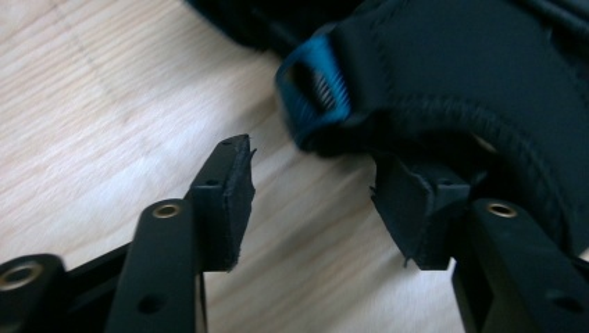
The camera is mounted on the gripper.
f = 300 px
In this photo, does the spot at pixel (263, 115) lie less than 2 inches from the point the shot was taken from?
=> no
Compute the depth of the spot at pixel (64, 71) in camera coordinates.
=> 5.1 inches
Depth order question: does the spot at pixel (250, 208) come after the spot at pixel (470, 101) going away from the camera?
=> yes
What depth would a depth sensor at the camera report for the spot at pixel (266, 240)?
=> 4.5 inches
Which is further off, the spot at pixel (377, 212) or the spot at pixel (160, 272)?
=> the spot at pixel (377, 212)
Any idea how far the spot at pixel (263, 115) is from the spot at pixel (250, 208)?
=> 1.5 inches
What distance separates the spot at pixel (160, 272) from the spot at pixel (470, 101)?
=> 3.2 inches
